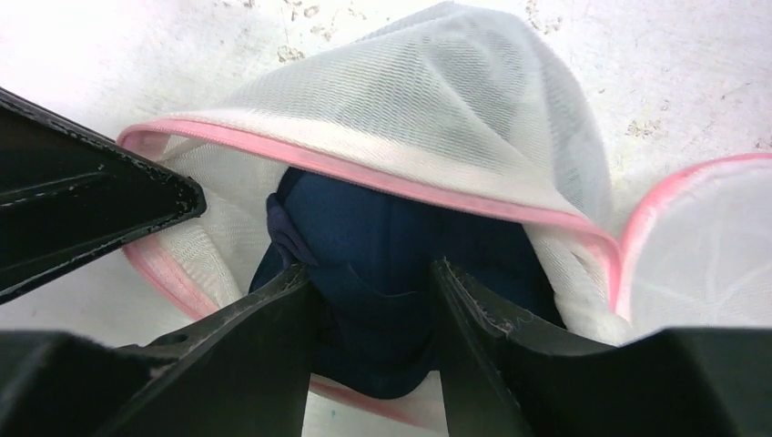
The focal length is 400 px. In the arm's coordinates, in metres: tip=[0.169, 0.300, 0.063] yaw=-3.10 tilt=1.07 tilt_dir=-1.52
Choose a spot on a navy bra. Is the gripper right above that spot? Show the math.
Navy bra: at (382, 246)
Spot straight below the gripper: (375, 266)
Offset right in the image ~ 0.003 m
Offset up in the image ~ 0.006 m
Image right, in the arm's axes = (cos(yaw), sin(yaw)) = (cos(-3.10), sin(-3.10)) = (-0.999, -0.042)
Image up, in the arm's axes = (-sin(yaw), cos(yaw)) = (0.042, -0.999)
Move = offset right * image right + offset up * image up = 0.003 * (-0.999, -0.042) + 0.006 * (0.042, -0.999) = (-0.003, -0.006) m
Target = tip + move = (0.169, 0.300) + (-0.003, -0.006) = (0.166, 0.294) m
Length of the move = sqrt((-0.003)**2 + (-0.006)**2) = 0.007 m
Lined up (within 0.02 m)? 0.007 < 0.02, so yes
